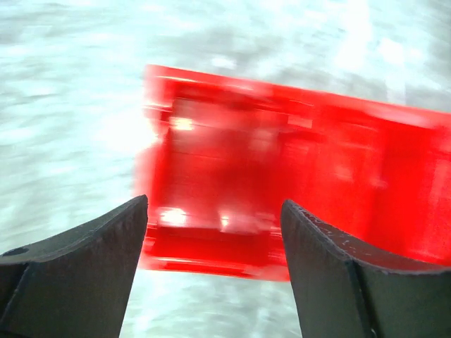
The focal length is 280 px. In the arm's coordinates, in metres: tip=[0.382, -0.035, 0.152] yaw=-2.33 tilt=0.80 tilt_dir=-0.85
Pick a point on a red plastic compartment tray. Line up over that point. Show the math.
Red plastic compartment tray: pixel (242, 146)
Spot straight below the gripper: (207, 175)
Offset right in the picture ≈ 0.035 m
Offset up in the picture ≈ 0.031 m
Picture right, in the arm's axes = (cos(yaw), sin(yaw)) = (cos(-2.33), sin(-2.33)) = (-0.688, -0.725)
Picture up, in the arm's axes = (-sin(yaw), cos(yaw)) = (0.725, -0.688)
Move = offset right · picture right + offset up · picture up = 0.035 · (-0.688, -0.725) + 0.031 · (0.725, -0.688) = (-0.002, -0.047) m
Goal = tip + move = (0.382, -0.035) + (-0.002, -0.047) = (0.380, -0.082) m
Distance to move = √((-0.002)² + (-0.047)²) = 0.047 m
Lined up before moving (within 0.02 m)? 0.047 ≥ 0.02, so no
